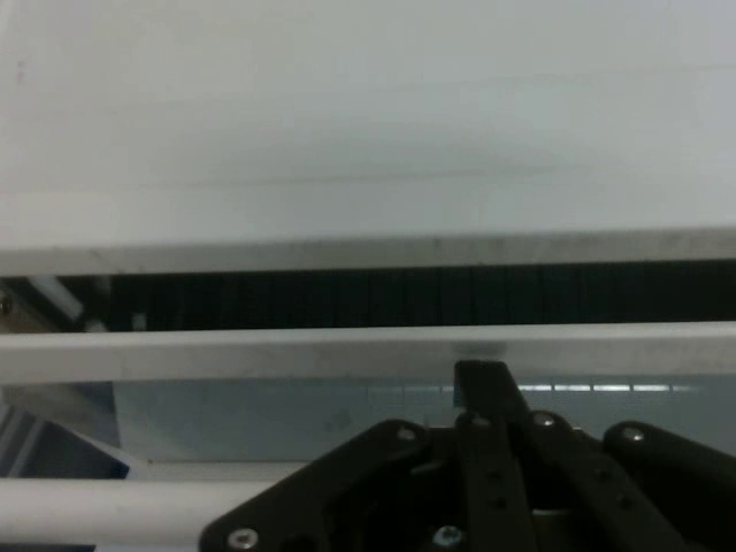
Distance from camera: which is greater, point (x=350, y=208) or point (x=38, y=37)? I think point (x=38, y=37).
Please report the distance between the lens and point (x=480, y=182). Estimated at 19.0 cm.
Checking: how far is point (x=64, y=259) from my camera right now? It's roughly 20.0 cm from the lens.
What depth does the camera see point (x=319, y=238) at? That's 18.9 cm.
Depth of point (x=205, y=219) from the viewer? 19.5 cm.
